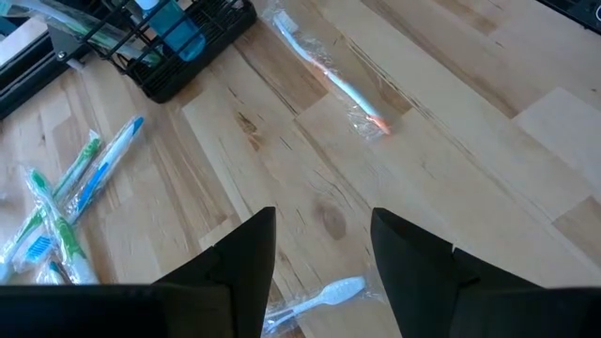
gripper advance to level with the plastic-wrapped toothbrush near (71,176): 218 mm
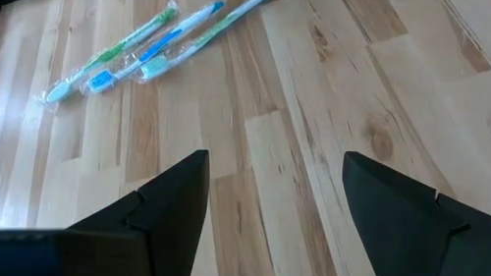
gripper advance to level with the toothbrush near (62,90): 258 mm
